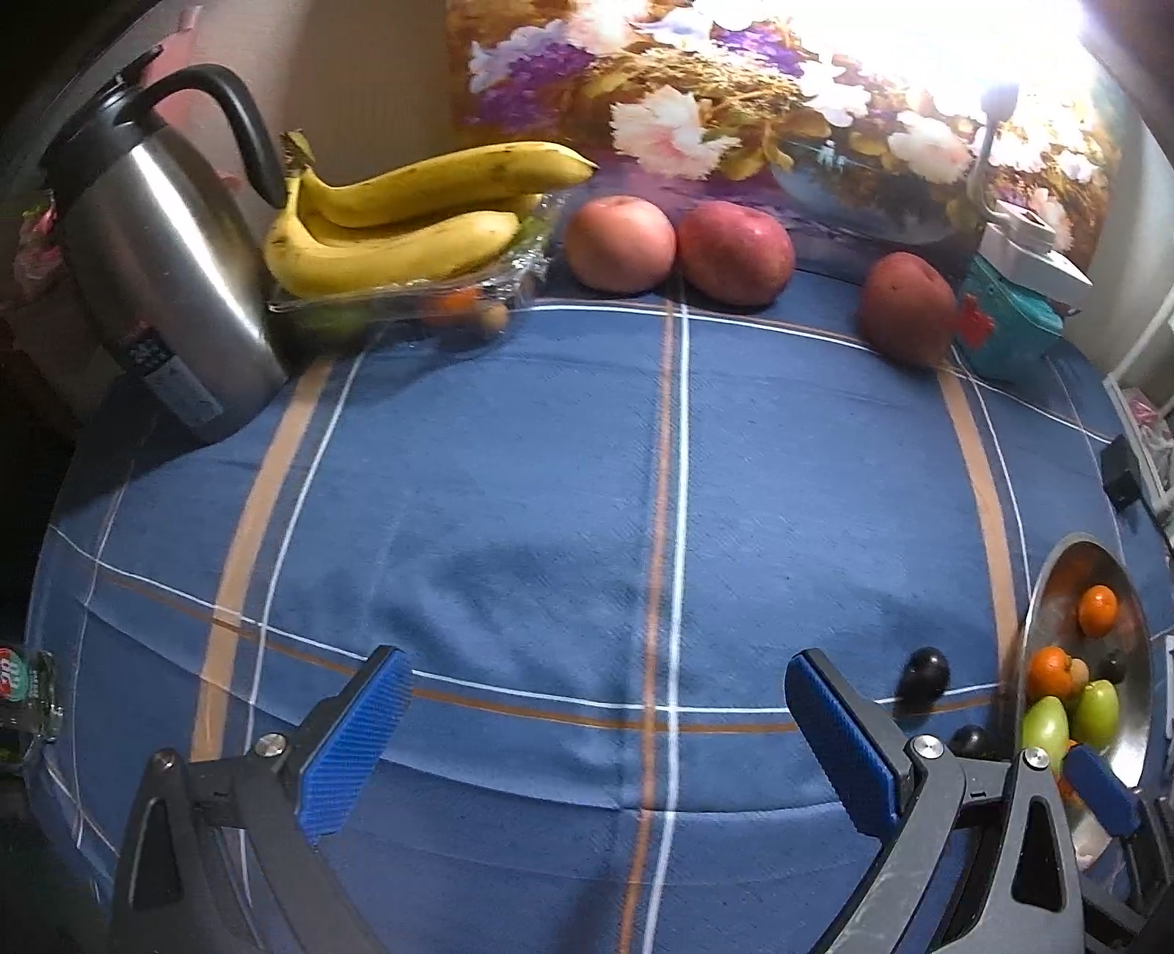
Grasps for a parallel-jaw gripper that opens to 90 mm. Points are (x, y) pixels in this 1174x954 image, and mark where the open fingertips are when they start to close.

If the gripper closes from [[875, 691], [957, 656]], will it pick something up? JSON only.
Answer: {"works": true}

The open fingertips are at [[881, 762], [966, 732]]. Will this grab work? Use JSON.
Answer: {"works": false, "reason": "misses"}

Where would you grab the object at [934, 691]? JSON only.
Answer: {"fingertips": [[915, 628], [923, 724]]}

